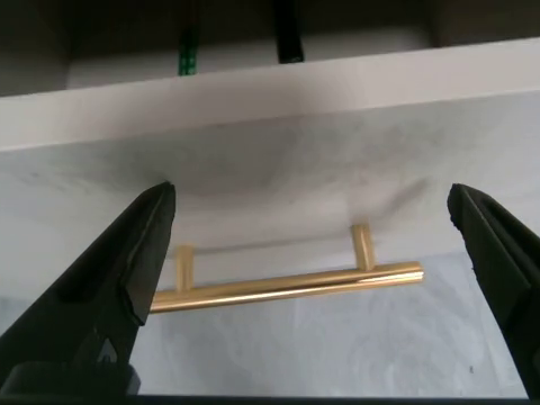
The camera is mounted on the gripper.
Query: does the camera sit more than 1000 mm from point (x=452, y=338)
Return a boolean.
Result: False
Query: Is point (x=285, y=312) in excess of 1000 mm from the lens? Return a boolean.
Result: False
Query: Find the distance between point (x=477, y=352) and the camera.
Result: 598 mm.
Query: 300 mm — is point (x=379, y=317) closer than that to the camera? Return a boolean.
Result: False
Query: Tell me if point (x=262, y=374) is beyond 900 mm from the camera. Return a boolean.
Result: False
